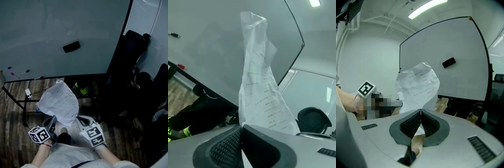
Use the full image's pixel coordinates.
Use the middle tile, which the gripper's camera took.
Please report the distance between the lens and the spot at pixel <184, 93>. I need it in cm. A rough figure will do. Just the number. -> 180
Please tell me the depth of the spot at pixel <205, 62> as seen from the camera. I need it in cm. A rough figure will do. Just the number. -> 40
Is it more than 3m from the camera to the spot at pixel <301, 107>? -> no
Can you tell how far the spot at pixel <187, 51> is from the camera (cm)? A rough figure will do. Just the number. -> 33
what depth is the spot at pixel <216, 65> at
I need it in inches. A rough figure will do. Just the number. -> 17
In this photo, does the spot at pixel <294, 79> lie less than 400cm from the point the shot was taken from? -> yes
